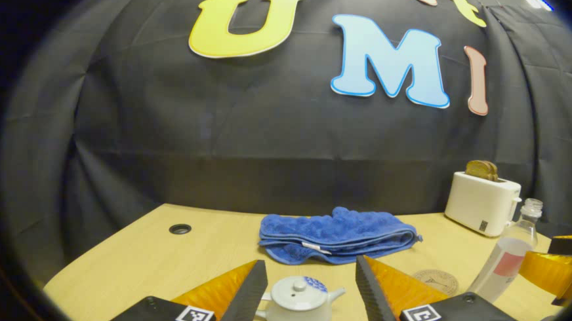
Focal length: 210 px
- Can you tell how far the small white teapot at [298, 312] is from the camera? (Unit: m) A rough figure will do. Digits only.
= 0.17
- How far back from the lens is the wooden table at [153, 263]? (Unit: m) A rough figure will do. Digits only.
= 0.29
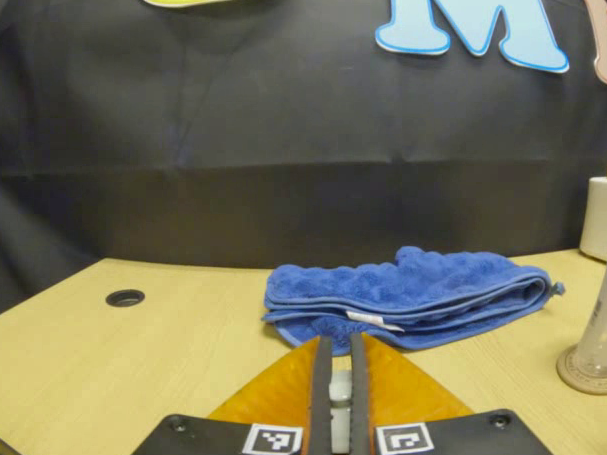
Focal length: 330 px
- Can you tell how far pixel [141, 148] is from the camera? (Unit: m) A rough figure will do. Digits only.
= 0.45
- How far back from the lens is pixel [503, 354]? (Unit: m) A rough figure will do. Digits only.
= 0.24
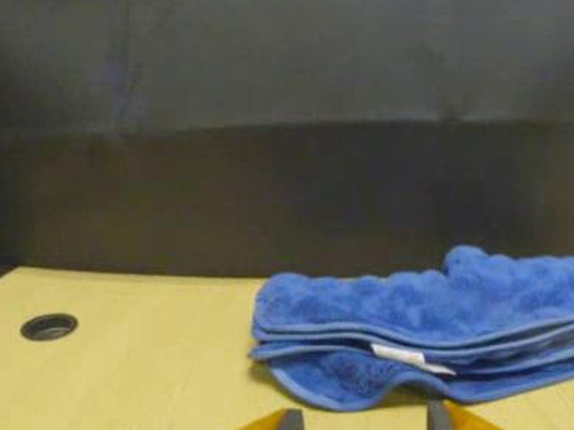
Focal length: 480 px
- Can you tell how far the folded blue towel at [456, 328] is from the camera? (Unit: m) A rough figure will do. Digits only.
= 0.33
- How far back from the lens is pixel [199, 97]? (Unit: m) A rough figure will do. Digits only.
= 0.46
